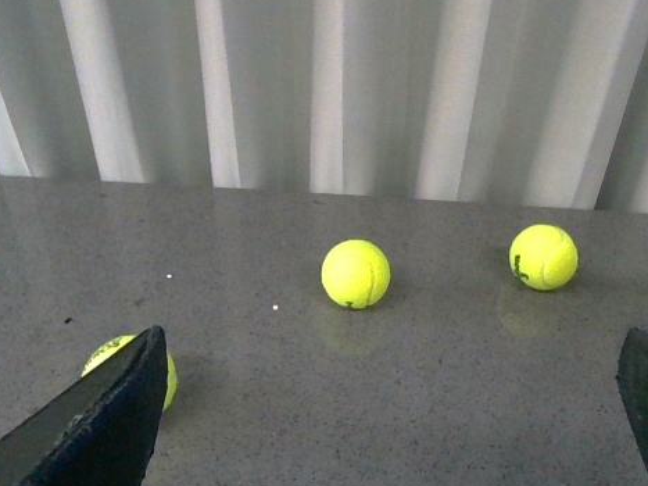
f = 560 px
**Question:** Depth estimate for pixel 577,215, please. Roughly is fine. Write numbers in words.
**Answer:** seven hundred thirty-six millimetres

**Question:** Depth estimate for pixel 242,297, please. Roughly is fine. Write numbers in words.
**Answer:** five hundred fifty-nine millimetres

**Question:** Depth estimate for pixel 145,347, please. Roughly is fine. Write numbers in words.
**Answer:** ninety-three millimetres

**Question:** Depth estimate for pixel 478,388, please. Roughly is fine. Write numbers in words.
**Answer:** four hundred sixty-seven millimetres

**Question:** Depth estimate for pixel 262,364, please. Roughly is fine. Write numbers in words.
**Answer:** four hundred eighty-three millimetres

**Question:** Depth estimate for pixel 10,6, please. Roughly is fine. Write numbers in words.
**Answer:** six hundred seventy-one millimetres

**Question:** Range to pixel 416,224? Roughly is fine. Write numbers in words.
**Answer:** seven hundred five millimetres

